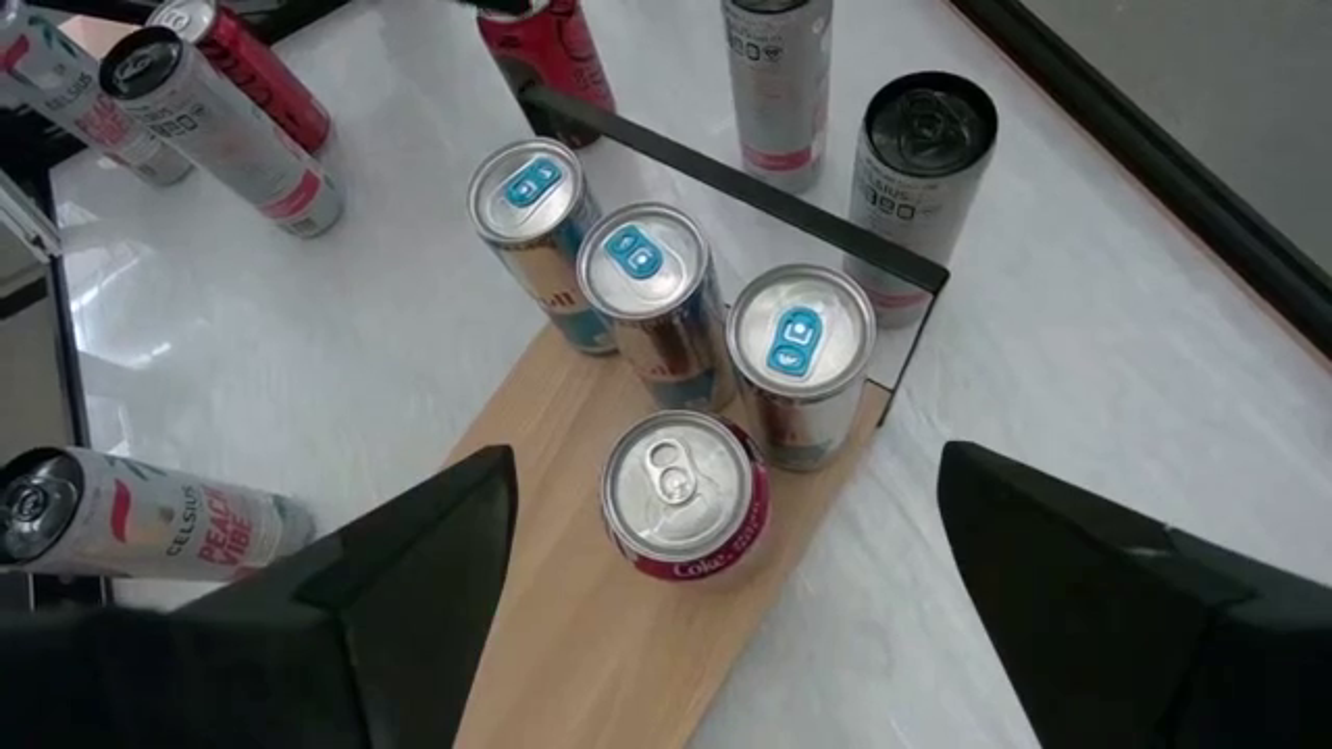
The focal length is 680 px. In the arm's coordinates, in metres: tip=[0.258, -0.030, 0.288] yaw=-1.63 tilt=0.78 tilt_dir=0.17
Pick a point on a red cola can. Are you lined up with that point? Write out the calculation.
Red cola can: at (681, 500)
Where the gripper would land, going straight down: (801, 610)
Offset right in the image ≈ -0.034 m
Offset up in the image ≈ 0.026 m
Image right, in the arm's axes = (cos(yaw), sin(yaw)) = (cos(-1.63), sin(-1.63)) = (-0.059, -0.998)
Image up, in the arm's axes = (-sin(yaw), cos(yaw)) = (0.998, -0.059)
Move = offset right × image right + offset up × image up = -0.034 × (-0.059, -0.998) + 0.026 × (0.998, -0.059) = (0.028, 0.032) m
Target = tip + move = (0.258, -0.030) + (0.028, 0.032) = (0.286, 0.002) m
Distance to move = √(0.028² + 0.032²) = 0.043 m
Lined up (within 0.02 m)? 0.043 ≥ 0.02, so no
